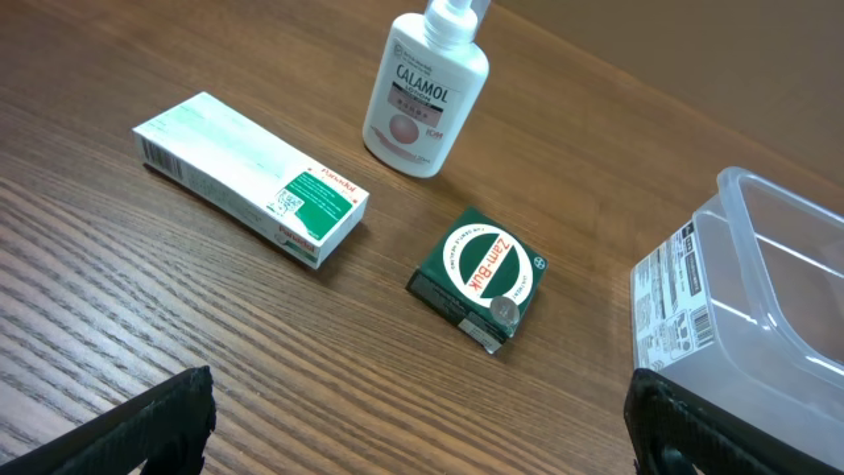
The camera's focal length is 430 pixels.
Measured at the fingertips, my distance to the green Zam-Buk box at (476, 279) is 14.8 cm.
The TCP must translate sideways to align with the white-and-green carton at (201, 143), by 12.1 cm left.
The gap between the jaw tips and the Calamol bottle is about 19.4 cm.
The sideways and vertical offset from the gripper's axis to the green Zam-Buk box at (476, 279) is 3.0 cm right and 5.4 cm down.
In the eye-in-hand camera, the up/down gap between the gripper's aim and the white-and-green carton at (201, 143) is 1.6 cm up.
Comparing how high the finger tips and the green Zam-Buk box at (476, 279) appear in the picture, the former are lower.
